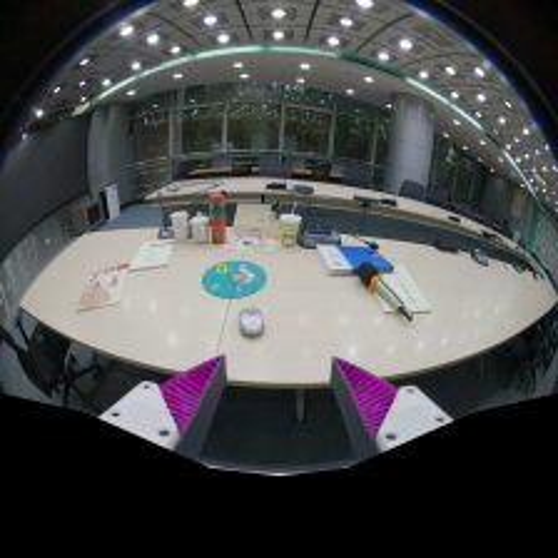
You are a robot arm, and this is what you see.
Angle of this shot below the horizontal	35°
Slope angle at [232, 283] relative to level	1°
